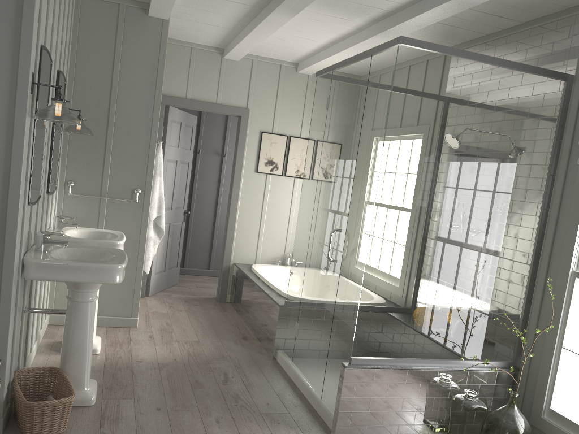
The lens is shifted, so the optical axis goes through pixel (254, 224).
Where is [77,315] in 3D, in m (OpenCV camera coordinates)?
(-1.05, 0.54, 2.95)

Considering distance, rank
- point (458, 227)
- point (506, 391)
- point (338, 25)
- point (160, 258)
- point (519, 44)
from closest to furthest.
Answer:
point (458, 227) → point (506, 391) → point (519, 44) → point (338, 25) → point (160, 258)

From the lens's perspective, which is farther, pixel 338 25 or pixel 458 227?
pixel 338 25

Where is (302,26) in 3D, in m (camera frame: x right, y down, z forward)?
(0.41, -1.68, 4.24)

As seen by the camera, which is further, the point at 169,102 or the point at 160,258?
the point at 160,258

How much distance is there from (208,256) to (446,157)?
4.47 metres

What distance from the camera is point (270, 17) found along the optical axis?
12.4ft

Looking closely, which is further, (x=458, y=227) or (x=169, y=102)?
(x=169, y=102)

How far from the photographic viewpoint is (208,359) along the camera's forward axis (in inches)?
156

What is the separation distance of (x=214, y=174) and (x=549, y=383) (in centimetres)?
476

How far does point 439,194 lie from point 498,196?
1.39 feet

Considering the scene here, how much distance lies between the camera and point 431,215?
2.99 metres

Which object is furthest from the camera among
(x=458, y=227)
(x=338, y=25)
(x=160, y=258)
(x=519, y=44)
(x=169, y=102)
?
(x=160, y=258)

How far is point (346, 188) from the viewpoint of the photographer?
10.7ft

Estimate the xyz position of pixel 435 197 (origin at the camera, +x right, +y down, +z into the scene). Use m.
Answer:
(1.08, -0.16, 2.98)

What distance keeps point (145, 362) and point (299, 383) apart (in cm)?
115

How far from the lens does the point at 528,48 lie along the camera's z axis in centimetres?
344

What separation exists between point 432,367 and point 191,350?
1.92m

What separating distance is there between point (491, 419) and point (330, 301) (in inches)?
46.6

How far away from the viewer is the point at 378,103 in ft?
9.66

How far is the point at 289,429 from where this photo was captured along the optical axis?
3022 mm

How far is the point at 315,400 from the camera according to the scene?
3336 millimetres

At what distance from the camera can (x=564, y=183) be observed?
3.07 metres
